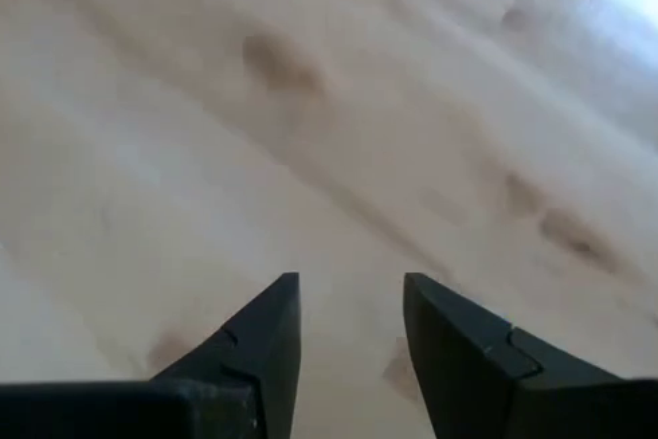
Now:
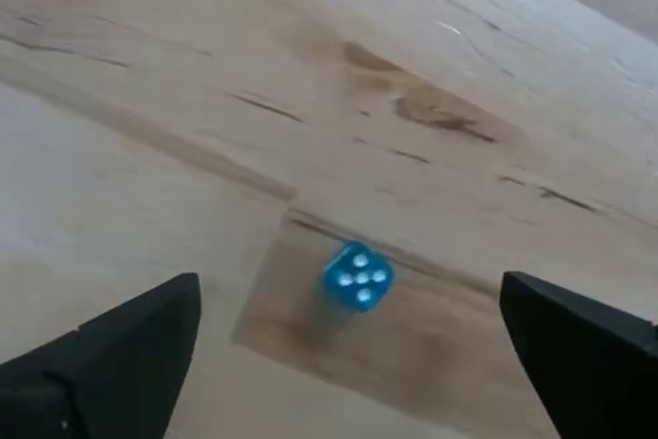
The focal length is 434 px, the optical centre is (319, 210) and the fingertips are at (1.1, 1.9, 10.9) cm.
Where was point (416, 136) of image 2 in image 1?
[552, 250]
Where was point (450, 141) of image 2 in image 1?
[578, 260]
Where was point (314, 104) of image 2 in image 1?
[478, 212]
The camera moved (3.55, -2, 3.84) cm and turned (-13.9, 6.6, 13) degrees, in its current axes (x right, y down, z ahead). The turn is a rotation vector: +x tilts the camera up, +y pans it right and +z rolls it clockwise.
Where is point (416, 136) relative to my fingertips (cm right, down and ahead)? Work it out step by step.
Same point in image 1: (552, 250)
Lens distortion: small
Without the rotation = (552, 250) rotated by (13.9, -6.6, -13) degrees = (486, 99)
Disparity in x = 486 - 416 = 70 px
Pixels from centre = 486 - 319 = 167 px
Depth = (focal length * move right - pixels from centre * move ahead) / disparity = (434 * 3.55 - 167 * 3.84) / 70 = (1540.7 - 641.28) / 70 = 899.42 / 70 = 12.8 cm
Right of the camera = (x - centre x) * depth / focal length = (416 - 319) * 12.8 / 434 = 2.9 cm
Down from the camera = (y - centre y) * depth / focal length = (136 - 210) * 12.8 / 434 = -2.2 cm
Offset = (right, down, depth) - fingertips = (2.9, -2.2, 12.8) - (1.1, 1.9, 10.9) = (1.8, -4.1, 1.9) cm
Between the fingers? no
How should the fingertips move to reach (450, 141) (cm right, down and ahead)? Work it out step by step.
Same point in image 1: (578, 260)
Lens distortion: small
Without the rotation = (578, 260) rotated by (13.9, -6.6, -13) degrees = (511, 103)
Disparity in x = 511 - 450 = 61 px
Pixels from centre = 511 - 319 = 192 px
Depth = (focal length * move right - pixels from centre * move ahead) / disparity = (434 * 3.55 - 192 * 3.84) / 61 = (1540.7 - 737.28) / 61 = 803.42 / 61 = 13.2 cm
Right of the camera = (x - centre x) * depth / focal length = (450 - 319) * 13.2 / 434 = 4.0 cm
Down from the camera = (y - centre y) * depth / focal length = (141 - 210) * 13.2 / 434 = -2.1 cm
Offset = (right, down, depth) - fingertips = (4.0, -2.1, 13.2) - (1.1, 1.9, 10.9) = (2.9, -4.0, 2.3) cm
Between the fingers? no
